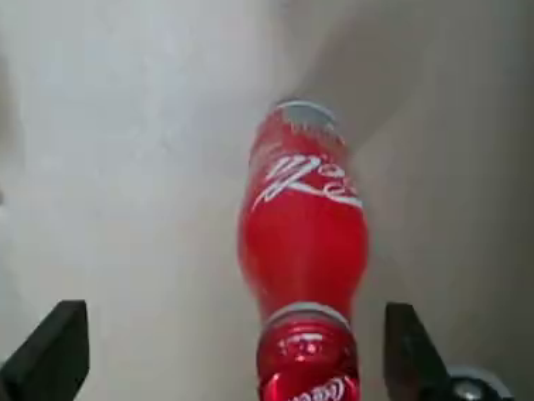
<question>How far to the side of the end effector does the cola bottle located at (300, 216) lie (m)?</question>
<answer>0.019 m to the right</answer>
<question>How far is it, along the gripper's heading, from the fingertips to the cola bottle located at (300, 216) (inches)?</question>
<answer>1.7 in</answer>
